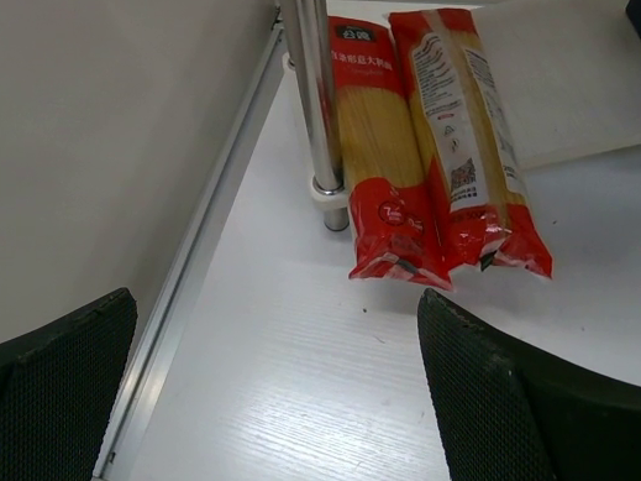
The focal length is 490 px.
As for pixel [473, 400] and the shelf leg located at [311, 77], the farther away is the shelf leg located at [311, 77].
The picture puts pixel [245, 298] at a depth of 45.3 cm.
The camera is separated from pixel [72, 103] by 36.0 cm.
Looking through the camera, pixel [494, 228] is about 33.3 cm away.
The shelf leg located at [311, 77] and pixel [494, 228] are 15.7 cm apart.
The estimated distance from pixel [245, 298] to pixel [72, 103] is 22.0 cm.
